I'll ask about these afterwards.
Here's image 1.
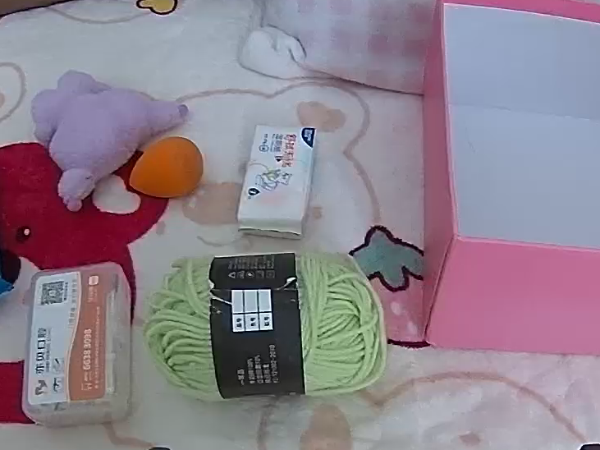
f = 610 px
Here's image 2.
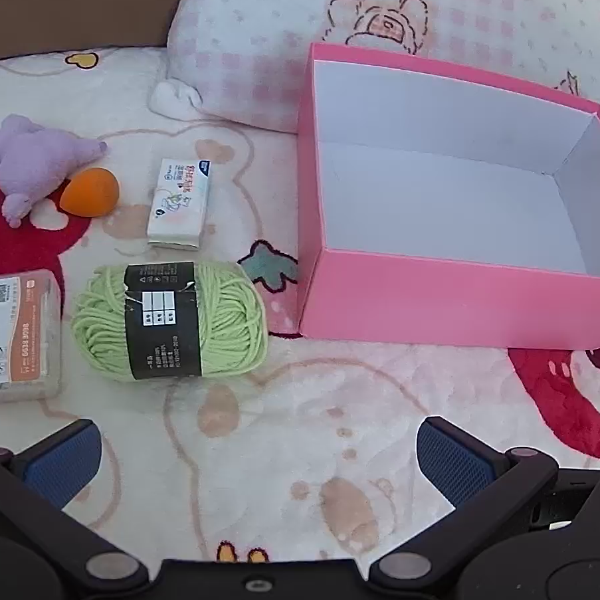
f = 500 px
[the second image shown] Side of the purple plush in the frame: left.
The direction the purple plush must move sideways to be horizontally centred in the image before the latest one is right.
